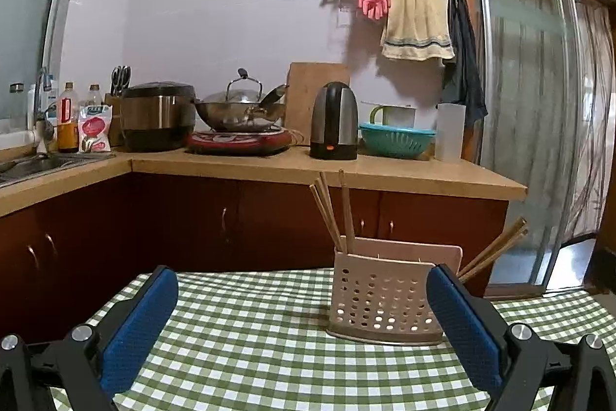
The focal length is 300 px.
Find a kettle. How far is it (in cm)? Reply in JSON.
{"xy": [334, 116], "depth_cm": 84.1}
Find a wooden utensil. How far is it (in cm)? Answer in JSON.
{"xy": [304, 76], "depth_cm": 120.1}
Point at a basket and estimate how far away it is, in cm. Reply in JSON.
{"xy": [378, 291], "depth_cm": 37.9}
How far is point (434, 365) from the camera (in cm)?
34.1
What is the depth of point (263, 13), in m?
1.195
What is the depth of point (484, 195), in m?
0.662
